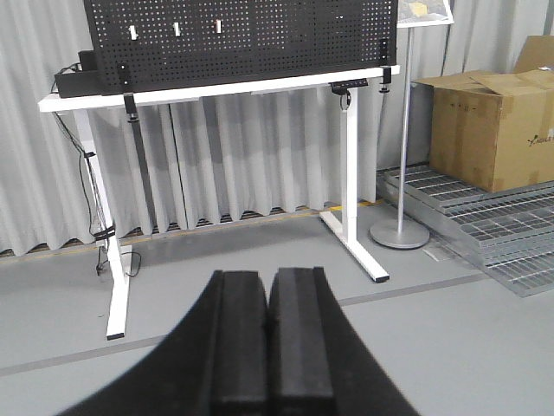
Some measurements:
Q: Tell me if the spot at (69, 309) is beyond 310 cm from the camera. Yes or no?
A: no
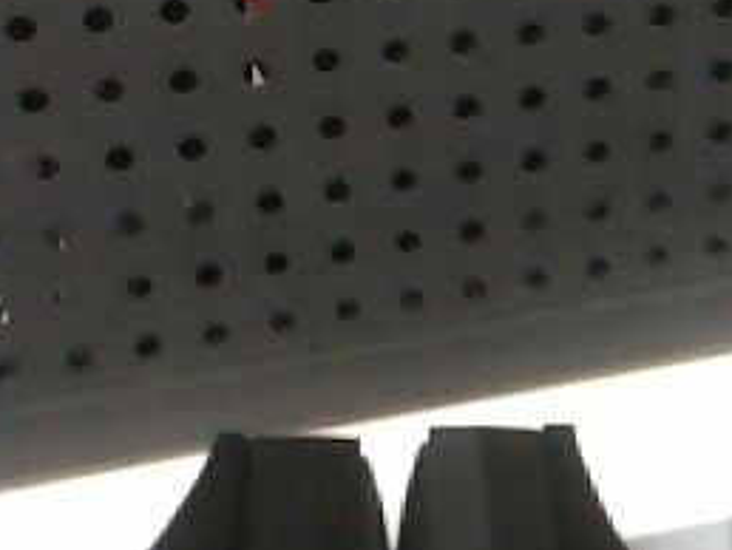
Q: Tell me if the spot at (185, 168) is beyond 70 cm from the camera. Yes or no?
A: no
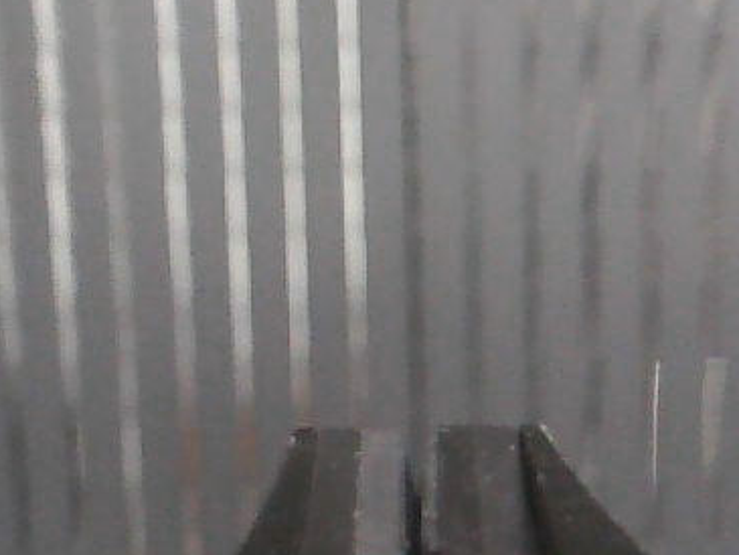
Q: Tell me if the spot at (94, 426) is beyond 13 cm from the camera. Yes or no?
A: yes
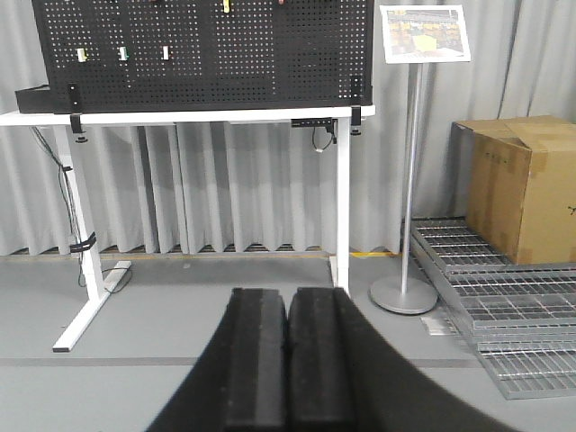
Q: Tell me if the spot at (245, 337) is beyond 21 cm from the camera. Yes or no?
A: no
